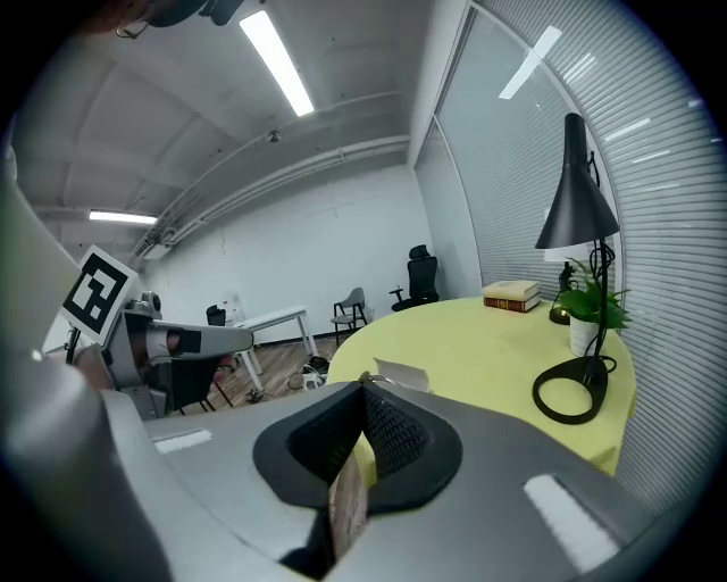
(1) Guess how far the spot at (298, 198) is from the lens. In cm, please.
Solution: About 275.1 cm
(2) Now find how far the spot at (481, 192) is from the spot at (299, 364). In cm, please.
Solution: About 269.6 cm
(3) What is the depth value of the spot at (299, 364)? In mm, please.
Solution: About 2138 mm
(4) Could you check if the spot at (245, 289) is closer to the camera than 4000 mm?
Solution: Yes
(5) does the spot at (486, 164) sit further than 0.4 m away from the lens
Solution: Yes
